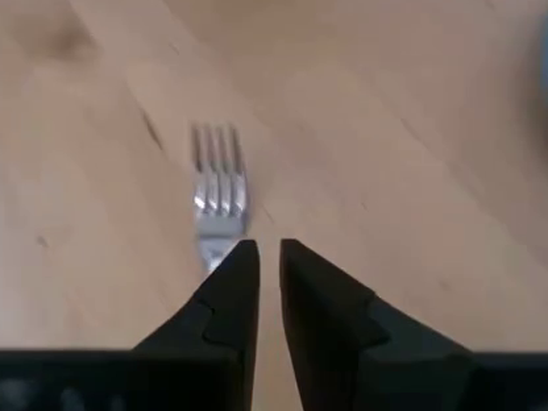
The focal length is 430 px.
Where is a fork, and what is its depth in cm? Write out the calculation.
Position in the image: (218, 190)
Edges: (194, 198), (248, 196)
Size in the image = √((248 - 194)² + (198 - 196)²) = 54 px
Real size ≈ 2.8 cm
Depth = focal length · real size / size in the image = 430 · 2.8 / 54 = 22.3 cm
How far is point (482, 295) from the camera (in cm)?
16.7
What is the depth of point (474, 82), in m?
0.188
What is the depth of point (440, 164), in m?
0.183
